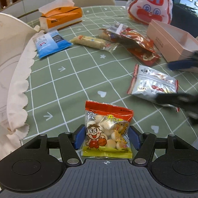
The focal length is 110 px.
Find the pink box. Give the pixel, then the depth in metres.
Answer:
[173, 39], 0.218 metres

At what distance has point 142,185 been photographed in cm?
3.8

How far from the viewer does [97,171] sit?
0.168ft

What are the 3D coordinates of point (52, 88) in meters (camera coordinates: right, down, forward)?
(-0.090, -0.020, 0.206)

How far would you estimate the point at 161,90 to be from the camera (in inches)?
7.21

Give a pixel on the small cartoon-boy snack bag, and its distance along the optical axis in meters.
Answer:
(107,129), 0.141 meters

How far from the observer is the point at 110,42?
28.3 cm

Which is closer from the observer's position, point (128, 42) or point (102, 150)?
point (102, 150)

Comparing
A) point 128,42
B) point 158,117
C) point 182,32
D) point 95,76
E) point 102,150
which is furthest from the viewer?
point 182,32

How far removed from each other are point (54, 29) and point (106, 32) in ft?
0.654

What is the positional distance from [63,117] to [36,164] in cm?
12.7

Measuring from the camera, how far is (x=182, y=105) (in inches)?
4.27

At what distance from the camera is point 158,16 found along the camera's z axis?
1.158ft

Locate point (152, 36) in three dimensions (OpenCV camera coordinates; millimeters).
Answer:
(176, -212, 311)

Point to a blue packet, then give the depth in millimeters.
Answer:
(51,43), 272 millimeters

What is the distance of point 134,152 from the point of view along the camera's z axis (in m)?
0.141

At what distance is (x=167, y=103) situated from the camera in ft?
0.431

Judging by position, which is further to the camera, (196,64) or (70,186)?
(196,64)

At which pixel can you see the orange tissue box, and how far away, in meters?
[62, 15], 0.320 meters

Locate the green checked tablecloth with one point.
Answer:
(75, 85)

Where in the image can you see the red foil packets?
[138,42]

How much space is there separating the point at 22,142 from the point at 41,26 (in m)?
0.421

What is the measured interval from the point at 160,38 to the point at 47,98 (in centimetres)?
34.0
